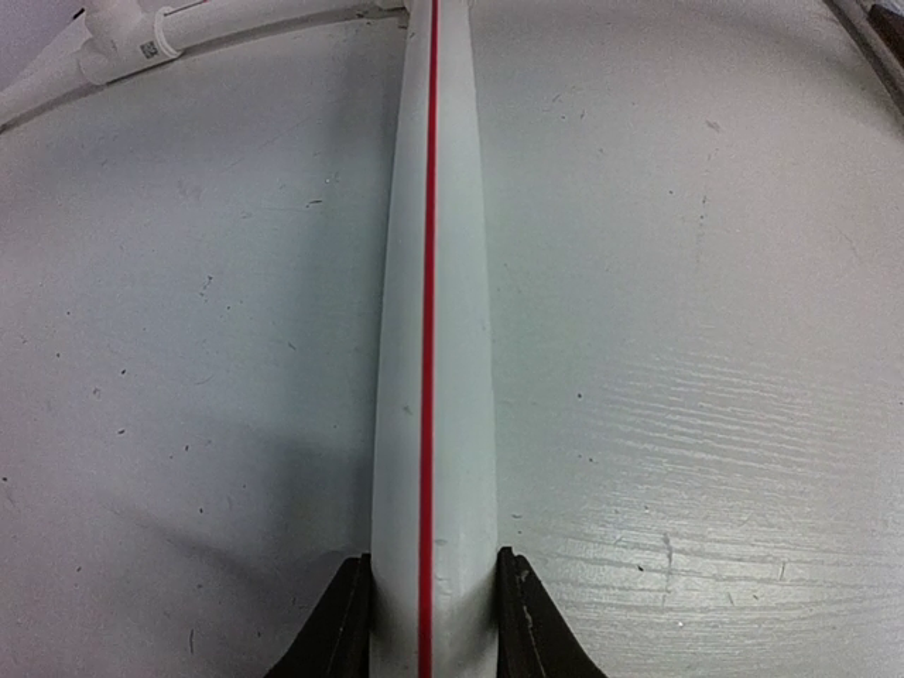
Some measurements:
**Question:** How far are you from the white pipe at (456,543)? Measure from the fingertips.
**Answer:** 1.1 centimeters

